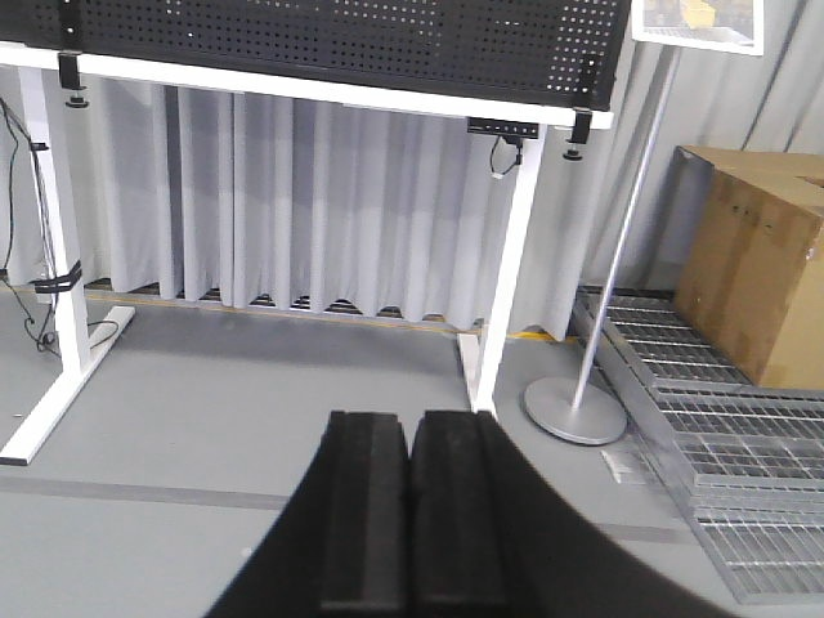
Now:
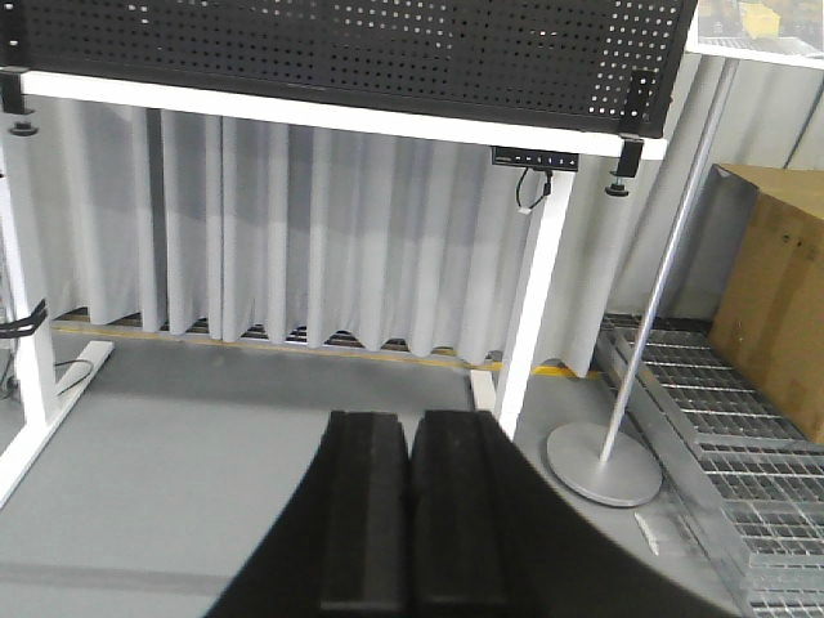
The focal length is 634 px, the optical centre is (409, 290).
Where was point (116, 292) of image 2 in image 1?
[136, 263]
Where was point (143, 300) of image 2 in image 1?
[161, 270]
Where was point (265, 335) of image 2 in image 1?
[272, 303]
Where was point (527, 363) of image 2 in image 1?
[504, 322]
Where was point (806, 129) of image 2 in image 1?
[761, 114]
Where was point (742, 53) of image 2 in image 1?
[680, 41]
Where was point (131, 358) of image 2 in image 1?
[152, 321]
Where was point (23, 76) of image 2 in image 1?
[79, 58]
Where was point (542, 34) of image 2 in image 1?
[506, 23]
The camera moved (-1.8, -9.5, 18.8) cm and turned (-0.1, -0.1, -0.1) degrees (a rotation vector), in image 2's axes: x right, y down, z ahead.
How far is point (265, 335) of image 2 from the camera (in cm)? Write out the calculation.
In image 1: (272, 303)
Lens distortion: small
With the camera's turn undone = (272, 303) rotated by (0.1, 0.1, 0.1) degrees = (273, 302)
Shift in y = 302 - 335 = -33 px
Pixels from centre = 302 - 290 = 12 px
Depth = (focal length · move down - pixels from centre · move ahead) / shift = (634 · (-9.5) - 12 · 18.8) / (-33) = (-6023 - 225.6) / (-33) = -6248.6 / (-33) = 189.4 cm
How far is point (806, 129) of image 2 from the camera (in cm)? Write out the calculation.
In image 1: (761, 114)
Lens distortion: small
With the camera's turn undone = (761, 114) rotated by (0.1, 0.1, 0.1) degrees = (763, 113)
Shift in x = 763 - 806 = -43 px
Pixels from centre = 763 - 409 = 354 px
Depth = (focal length · move right - pixels from centre · move ahead) / shift = (634 · (-1.8) - 354 · 18.8) / (-43) = (-1141.2 - 6655.2) / (-43) = -7796.4 / (-43) = 181.3 cm
